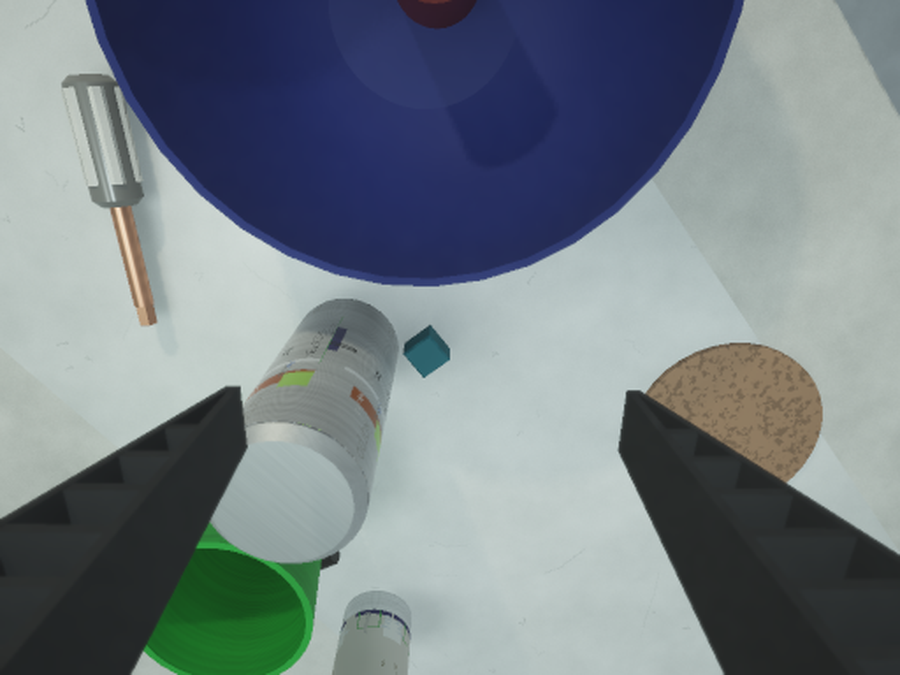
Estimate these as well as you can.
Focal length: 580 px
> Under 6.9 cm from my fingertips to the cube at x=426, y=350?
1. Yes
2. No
2
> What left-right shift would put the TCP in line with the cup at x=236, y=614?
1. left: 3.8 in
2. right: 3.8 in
1
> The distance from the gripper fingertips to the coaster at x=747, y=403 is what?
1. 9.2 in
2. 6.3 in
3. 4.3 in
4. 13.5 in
1
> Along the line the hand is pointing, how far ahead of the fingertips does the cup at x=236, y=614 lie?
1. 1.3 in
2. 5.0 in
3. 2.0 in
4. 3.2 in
4
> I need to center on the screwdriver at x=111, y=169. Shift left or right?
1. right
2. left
2
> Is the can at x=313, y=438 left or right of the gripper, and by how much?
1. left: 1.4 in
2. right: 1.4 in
1
